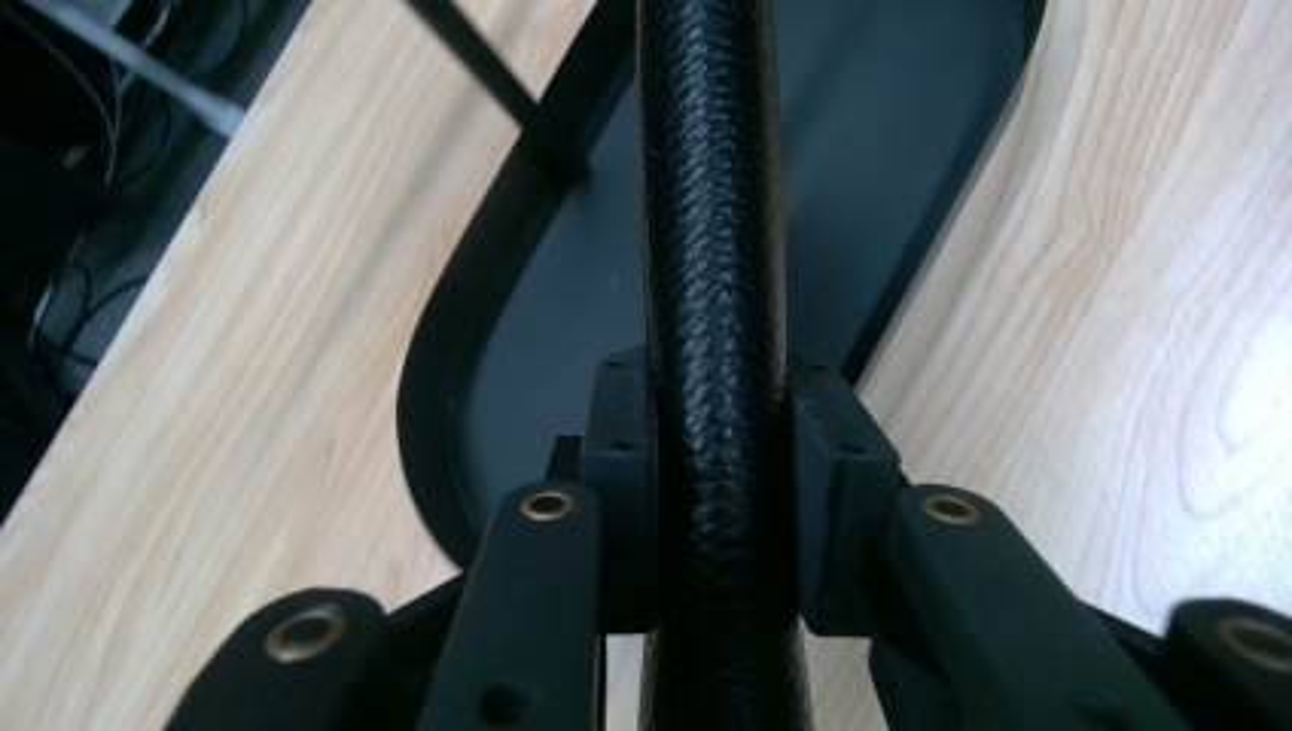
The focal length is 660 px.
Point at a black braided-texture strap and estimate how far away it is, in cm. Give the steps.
Pixel: (711, 306)
Edges: (650, 366), (784, 364)
Apparent size = sqrt((784 - 650)**2 + (366 - 364)**2) = 134 px
Actual size ~ 1.9 cm
Distance = focal length * actual size / apparent size = 660 * 1.9 / 134 = 9.4 cm
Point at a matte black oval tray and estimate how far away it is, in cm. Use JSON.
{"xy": [504, 367], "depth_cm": 26.8}
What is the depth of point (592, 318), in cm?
25.9
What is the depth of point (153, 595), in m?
0.305
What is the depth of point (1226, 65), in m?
0.203
